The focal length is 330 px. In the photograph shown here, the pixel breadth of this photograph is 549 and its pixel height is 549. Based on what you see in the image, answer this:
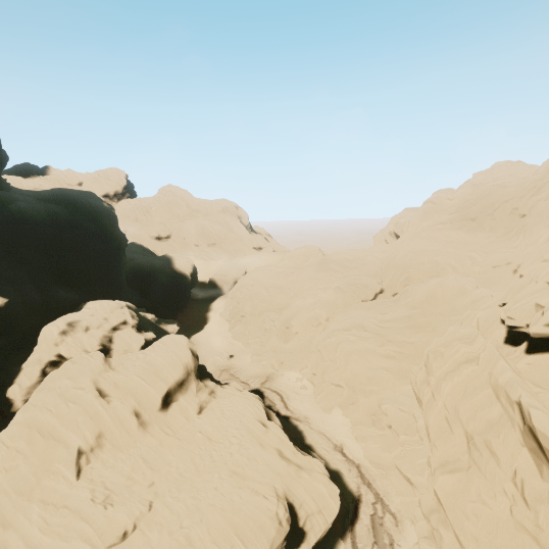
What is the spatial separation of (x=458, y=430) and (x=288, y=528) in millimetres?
11713

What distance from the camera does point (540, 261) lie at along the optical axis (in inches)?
730

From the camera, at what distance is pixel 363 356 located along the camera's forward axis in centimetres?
3474

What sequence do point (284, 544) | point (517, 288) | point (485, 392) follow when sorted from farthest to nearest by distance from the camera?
1. point (284, 544)
2. point (517, 288)
3. point (485, 392)

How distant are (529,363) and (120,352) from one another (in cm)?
4124

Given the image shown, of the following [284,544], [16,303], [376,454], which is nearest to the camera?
[284,544]

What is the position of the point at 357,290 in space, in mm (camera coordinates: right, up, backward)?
(11238, -2242, -44174)

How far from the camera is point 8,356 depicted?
4075 centimetres

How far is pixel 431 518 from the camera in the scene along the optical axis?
48.3 feet

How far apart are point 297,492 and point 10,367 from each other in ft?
124

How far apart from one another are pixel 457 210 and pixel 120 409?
4838cm

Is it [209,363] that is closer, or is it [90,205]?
[209,363]

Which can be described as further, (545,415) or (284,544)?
(284,544)

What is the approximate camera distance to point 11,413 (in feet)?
119

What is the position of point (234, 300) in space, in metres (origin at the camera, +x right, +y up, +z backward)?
(-7.63, -5.05, -61.48)

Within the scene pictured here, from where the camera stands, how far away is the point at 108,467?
1982 cm

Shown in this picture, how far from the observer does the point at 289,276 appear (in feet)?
189

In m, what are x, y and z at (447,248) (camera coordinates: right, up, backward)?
(22.70, 3.31, -43.20)

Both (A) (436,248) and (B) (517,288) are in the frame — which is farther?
(A) (436,248)

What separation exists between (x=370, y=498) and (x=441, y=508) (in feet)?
44.9

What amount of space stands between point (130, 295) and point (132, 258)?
1305 centimetres

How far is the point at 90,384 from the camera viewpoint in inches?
959

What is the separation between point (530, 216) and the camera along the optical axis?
129 ft
